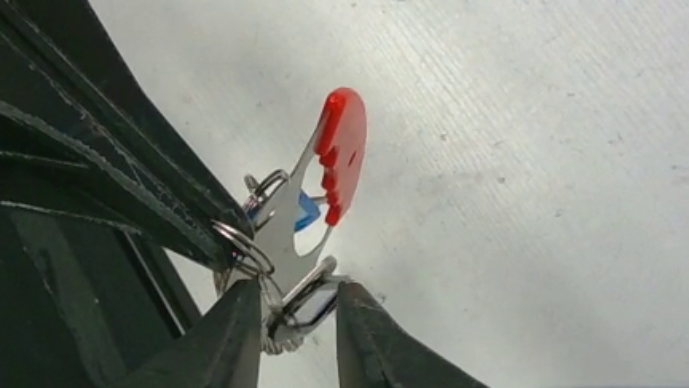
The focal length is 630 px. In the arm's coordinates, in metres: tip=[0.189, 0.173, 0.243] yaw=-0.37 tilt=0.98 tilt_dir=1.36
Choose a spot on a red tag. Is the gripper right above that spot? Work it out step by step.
Red tag: pixel (342, 120)
Where the gripper would land: (305, 291)
Error right in the image ≈ 0.004 m
Error up in the image ≈ 0.050 m
Image right, in the arm's axes = (cos(yaw), sin(yaw)) = (cos(-0.37), sin(-0.37)) = (0.932, -0.362)
Image up, in the arm's axes = (-sin(yaw), cos(yaw)) = (0.362, 0.932)
Move = error right * image right + error up * image up = 0.004 * (0.932, -0.362) + 0.050 * (0.362, 0.932) = (0.022, 0.045) m
Target = tip + move = (0.189, 0.173) + (0.022, 0.045) = (0.211, 0.218) m
Distance to move = sqrt(0.022^2 + 0.045^2) = 0.050 m
Lined up (within 0.02 m)? 0.050 >= 0.02, so no
